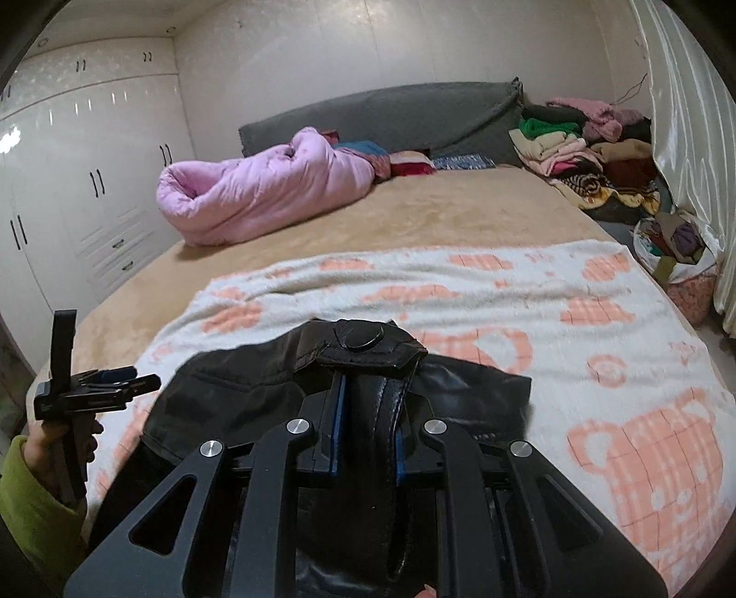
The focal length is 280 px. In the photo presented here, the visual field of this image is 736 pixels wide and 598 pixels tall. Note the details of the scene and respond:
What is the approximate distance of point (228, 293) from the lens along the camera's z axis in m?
0.606

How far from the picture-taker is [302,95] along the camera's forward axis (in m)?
1.773

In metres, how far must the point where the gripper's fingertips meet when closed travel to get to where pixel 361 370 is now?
0.027

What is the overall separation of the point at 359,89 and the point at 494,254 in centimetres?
189.1

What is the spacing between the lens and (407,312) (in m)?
0.438

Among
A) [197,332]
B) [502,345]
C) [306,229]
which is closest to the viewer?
[502,345]

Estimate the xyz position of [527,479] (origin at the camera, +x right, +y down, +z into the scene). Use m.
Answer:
(0.039, 0.043, 0.050)

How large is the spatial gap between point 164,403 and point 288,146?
4.078 ft

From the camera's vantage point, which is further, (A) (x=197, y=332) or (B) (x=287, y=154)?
(B) (x=287, y=154)

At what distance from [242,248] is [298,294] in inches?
20.44

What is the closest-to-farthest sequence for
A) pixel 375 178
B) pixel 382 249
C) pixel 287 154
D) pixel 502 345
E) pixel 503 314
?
pixel 502 345 → pixel 503 314 → pixel 382 249 → pixel 287 154 → pixel 375 178

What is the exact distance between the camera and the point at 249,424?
0.273 metres

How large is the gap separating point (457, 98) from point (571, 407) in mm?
1953

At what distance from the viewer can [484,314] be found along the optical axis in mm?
401

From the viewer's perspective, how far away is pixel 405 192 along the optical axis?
1.147m

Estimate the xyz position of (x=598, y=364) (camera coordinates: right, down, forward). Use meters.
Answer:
(0.301, 0.082, 0.267)

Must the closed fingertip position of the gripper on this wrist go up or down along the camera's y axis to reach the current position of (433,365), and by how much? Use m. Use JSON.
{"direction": "down", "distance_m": 0.040}

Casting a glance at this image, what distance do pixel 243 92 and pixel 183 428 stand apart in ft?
8.704

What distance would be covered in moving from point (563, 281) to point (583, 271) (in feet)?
0.298

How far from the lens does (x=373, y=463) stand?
0.084 m

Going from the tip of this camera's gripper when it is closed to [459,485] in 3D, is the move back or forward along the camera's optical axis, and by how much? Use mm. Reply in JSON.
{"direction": "back", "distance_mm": 78}

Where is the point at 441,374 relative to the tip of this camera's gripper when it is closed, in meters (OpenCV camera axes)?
(0.086, 0.047, 0.182)

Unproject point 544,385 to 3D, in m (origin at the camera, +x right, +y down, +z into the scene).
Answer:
(0.210, 0.099, 0.275)

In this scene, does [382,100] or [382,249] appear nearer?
[382,249]

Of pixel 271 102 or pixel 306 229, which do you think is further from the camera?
pixel 271 102

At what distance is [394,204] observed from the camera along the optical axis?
40.08 inches

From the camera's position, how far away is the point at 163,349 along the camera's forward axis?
468 mm
